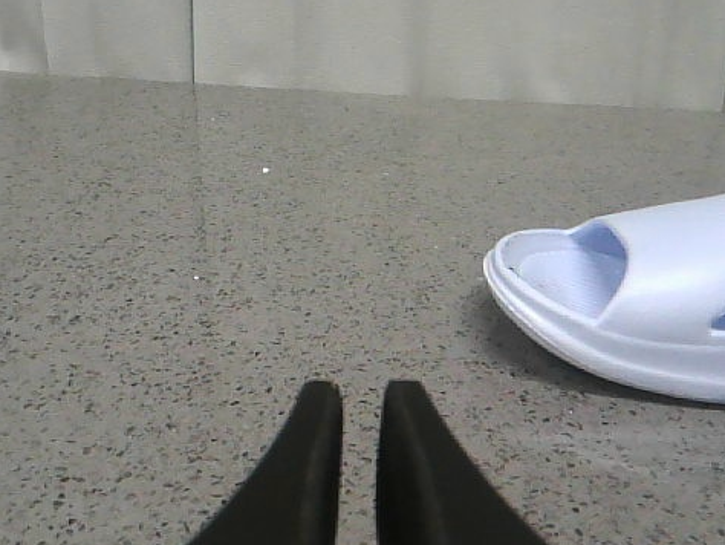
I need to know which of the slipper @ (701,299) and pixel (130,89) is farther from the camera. Pixel (130,89)
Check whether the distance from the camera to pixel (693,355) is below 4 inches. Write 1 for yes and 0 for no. 0
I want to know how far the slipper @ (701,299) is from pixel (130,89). 18.4 inches
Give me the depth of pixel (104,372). 10.5 inches
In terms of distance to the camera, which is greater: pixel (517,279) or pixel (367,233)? Pixel (367,233)
